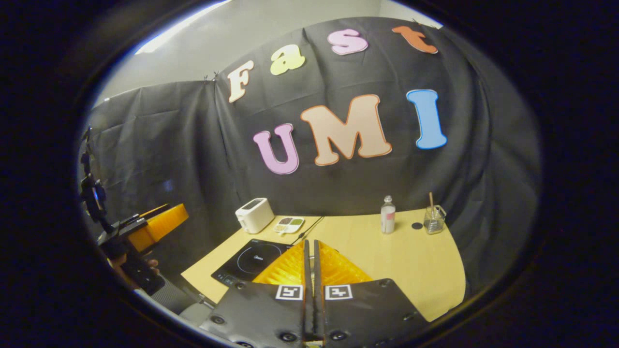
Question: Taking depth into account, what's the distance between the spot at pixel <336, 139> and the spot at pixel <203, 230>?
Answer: About 1.062 meters

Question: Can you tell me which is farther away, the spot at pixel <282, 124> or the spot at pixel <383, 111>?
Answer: The spot at pixel <282, 124>

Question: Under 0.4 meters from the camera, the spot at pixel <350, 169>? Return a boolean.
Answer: False

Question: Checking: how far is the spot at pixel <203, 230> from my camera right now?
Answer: About 0.828 meters

